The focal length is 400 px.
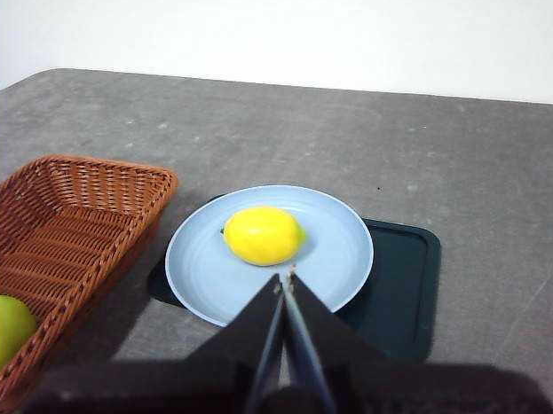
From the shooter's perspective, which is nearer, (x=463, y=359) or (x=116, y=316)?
(x=463, y=359)

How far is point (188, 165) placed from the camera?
56.4 cm

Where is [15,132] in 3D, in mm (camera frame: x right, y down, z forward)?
(-437, -125, 682)

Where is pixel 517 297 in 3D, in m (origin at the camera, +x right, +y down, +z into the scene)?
(0.216, 0.081, 0.355)

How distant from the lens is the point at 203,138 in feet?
2.040

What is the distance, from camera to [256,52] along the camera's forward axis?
74.4 cm

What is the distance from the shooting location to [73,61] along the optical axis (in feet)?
2.954

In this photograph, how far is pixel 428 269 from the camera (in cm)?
38.0

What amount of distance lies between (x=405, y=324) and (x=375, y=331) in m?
0.026

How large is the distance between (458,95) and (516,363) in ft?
1.613

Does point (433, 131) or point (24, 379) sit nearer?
point (24, 379)

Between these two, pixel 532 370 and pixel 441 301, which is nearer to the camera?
pixel 532 370

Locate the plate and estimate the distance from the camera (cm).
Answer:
[349, 261], 38.4 cm

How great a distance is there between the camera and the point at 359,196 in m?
0.484

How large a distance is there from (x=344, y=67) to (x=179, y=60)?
0.334 meters

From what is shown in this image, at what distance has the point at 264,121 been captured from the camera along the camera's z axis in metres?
0.651

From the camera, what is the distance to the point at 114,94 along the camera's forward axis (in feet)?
2.552

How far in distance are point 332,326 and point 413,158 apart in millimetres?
488

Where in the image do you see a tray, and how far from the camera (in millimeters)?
(402, 278), 375 millimeters
